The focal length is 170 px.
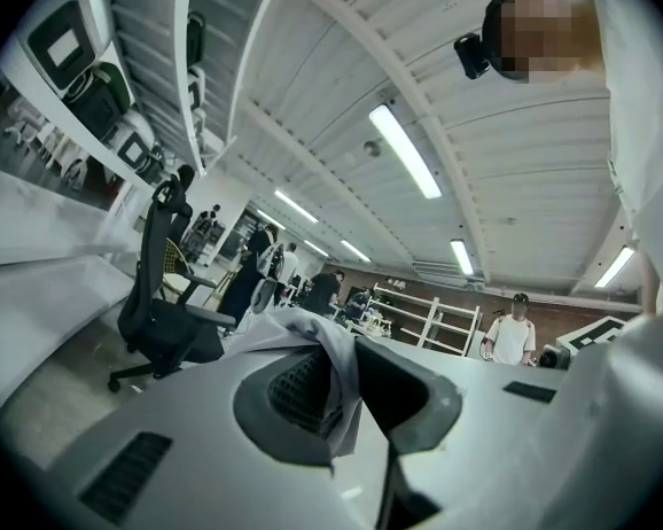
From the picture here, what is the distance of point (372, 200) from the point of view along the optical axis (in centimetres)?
302.4

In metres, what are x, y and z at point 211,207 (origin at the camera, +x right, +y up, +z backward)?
(-3.399, 1.573, -4.222)

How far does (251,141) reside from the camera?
2.841 m

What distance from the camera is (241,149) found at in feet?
10.627

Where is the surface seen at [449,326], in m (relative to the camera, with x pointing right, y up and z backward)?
(2.695, -1.474, -3.454)

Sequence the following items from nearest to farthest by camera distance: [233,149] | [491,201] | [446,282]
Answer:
[491,201]
[233,149]
[446,282]

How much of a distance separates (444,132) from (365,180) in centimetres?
150.3

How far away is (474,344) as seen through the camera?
2.604m

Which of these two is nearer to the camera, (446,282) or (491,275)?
(491,275)

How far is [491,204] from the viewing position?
1.667 meters

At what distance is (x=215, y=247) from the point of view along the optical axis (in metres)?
4.521

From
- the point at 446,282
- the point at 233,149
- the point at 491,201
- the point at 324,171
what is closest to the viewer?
the point at 491,201

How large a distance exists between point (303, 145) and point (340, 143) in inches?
27.95

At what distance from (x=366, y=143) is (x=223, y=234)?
4.646 metres

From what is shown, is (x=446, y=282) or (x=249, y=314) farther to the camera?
(x=446, y=282)

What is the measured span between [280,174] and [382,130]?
117.60 inches

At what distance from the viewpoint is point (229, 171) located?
4.184m

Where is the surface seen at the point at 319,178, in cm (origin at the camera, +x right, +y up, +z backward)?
(-22.7, 154.6, -287.6)

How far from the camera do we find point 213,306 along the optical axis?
7.344 feet

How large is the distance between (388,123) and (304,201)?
325.6 cm

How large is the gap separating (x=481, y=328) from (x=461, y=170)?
3443mm

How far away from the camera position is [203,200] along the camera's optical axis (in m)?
4.054
